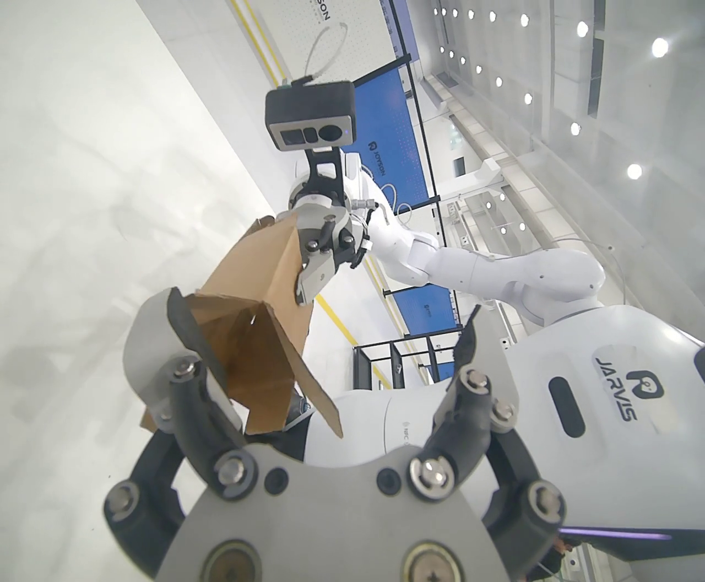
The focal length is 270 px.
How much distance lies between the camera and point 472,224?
560.4 cm

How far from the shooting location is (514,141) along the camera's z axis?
4939 mm

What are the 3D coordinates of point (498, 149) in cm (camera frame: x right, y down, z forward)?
(325.3, -294.4, 512.0)

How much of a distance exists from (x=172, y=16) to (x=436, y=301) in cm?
423.0

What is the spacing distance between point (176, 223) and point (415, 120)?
3.12 meters

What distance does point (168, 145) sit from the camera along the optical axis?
1.295 ft

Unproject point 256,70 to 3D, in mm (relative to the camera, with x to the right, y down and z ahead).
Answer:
(-656, -1847, 2074)

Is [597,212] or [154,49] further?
[597,212]

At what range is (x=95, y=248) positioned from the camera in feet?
0.90

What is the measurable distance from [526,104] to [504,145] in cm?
79.6

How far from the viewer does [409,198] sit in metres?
3.08

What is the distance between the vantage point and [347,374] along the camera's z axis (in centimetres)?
238.4

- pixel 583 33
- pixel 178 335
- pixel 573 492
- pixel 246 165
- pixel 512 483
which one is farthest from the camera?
pixel 583 33

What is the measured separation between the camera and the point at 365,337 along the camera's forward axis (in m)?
3.04

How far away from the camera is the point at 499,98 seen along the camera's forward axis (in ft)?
16.17

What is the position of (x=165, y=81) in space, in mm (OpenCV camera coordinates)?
(-283, -354, 409)

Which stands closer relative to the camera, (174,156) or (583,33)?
(174,156)

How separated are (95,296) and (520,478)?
0.36 meters

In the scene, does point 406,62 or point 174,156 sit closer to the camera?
point 174,156

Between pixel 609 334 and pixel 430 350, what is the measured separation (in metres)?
2.17

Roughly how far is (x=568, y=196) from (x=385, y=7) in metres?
4.20

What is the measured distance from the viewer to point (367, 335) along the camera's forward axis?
309.4 centimetres

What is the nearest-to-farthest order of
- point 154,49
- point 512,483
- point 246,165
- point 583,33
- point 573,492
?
point 512,483
point 573,492
point 154,49
point 246,165
point 583,33
